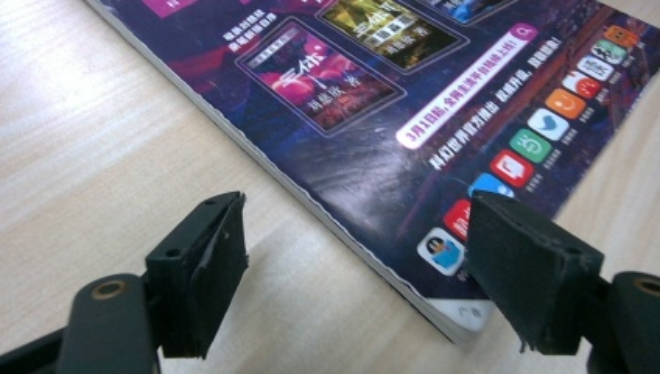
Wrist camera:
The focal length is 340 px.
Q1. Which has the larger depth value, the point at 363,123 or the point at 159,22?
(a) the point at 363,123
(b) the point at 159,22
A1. b

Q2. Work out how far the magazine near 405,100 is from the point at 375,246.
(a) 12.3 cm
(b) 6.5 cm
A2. b

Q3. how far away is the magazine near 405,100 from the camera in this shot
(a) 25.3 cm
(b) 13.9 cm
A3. b

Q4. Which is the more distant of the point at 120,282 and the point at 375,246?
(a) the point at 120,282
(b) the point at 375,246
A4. b

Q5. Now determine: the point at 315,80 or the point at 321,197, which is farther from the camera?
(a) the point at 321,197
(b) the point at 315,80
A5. b

